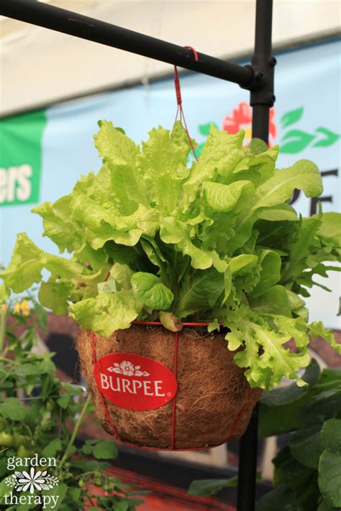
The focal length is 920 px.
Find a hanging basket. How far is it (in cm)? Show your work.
Location: (166, 387)
Edge pixels: (81, 362), (251, 411)
Apparent span = √((251 − 81)² + (411 − 362)²) = 177 px
Physical span ≈ 28.5 cm
Depth = focal length × physical span / apparent span = 920 × 28.5 / 177 = 148.1 cm
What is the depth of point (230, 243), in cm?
149.4
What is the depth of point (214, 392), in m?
1.474
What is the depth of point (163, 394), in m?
1.461
